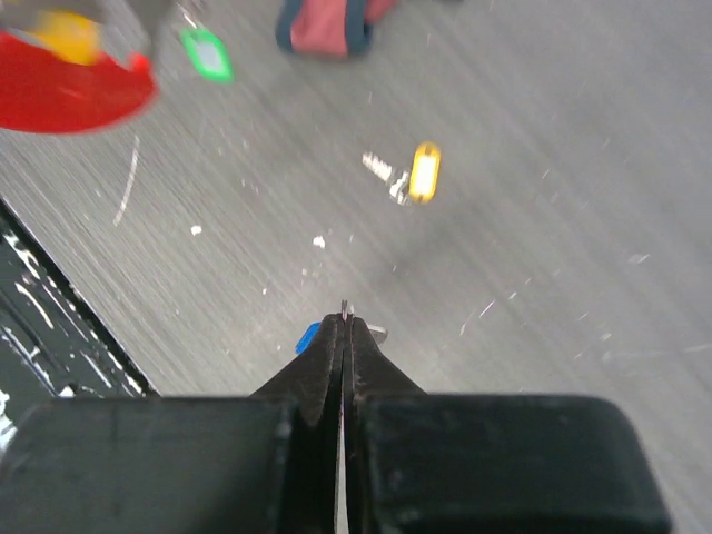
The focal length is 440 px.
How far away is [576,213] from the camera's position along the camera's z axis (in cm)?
36.9

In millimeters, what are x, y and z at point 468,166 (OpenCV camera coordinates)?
(101, -90, 370)

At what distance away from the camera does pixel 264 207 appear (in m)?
0.373

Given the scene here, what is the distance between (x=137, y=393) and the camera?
0.374m

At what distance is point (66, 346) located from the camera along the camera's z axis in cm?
37.4

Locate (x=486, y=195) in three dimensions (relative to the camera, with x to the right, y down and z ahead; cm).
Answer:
(11.6, -6.5, 37.0)

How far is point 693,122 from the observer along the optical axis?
367mm

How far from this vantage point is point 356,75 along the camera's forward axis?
372 millimetres

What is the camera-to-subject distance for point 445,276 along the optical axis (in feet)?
1.214

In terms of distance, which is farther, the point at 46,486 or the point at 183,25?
the point at 183,25

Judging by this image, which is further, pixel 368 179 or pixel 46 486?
pixel 368 179

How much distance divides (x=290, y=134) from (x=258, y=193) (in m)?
0.057

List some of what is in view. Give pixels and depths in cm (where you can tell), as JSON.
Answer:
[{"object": "yellow key", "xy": [423, 171], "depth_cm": 36.4}, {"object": "blue key", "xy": [306, 337]}]

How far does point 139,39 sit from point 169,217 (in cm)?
15.7

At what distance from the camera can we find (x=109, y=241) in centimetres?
37.5

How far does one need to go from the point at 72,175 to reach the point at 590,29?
46.2 cm

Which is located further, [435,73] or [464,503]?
[435,73]
